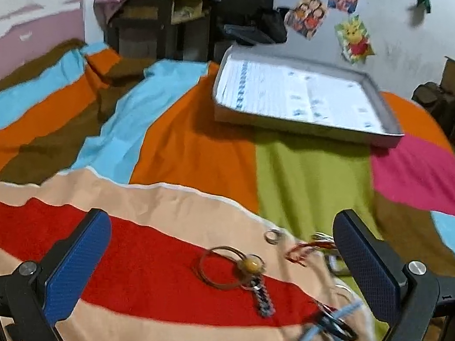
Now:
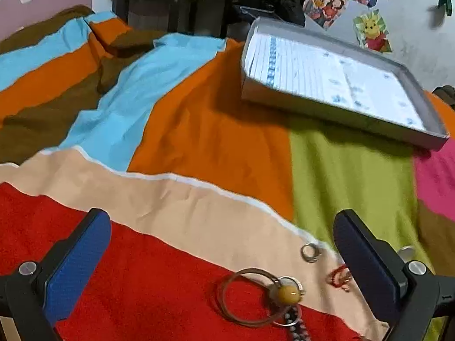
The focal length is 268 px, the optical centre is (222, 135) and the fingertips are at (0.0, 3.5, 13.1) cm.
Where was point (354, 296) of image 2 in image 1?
[311, 269]
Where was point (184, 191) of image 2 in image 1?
[173, 195]
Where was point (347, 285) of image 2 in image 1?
[304, 261]
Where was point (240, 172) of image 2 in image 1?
[215, 178]
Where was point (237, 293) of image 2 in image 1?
[213, 265]
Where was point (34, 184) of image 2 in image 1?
[58, 197]
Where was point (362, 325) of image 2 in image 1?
[318, 292]
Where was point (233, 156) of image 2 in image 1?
[210, 166]
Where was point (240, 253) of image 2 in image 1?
[215, 236]
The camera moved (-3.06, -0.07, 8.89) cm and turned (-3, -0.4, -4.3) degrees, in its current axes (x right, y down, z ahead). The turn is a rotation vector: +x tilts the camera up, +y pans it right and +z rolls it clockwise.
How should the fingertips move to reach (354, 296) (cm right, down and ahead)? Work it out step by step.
Match in image 1: (311, 269)
Lens distortion: too large to triangulate
Depth by eye ≈ 20.2 cm
Right of the camera ≈ 12.8 cm
Down from the camera ≈ 15.5 cm
Offset = (right, down, depth) - fingertips = (12.8, 15.5, 20.2) - (0.0, 3.5, 13.1) = (12.8, 12.0, 7.1) cm
Would closing now pinch that exact spot? no
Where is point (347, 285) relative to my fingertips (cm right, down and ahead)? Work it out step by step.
Match in image 1: (304, 261)
Lens distortion: too large to triangulate
Depth by eye ≈ 21.1 cm
Right of the camera ≈ 12.2 cm
Down from the camera ≈ 14.6 cm
Offset = (right, down, depth) - fingertips = (12.2, 14.6, 21.1) - (0.0, 3.5, 13.1) = (12.2, 11.1, 8.0) cm
Would closing now pinch that exact spot? no
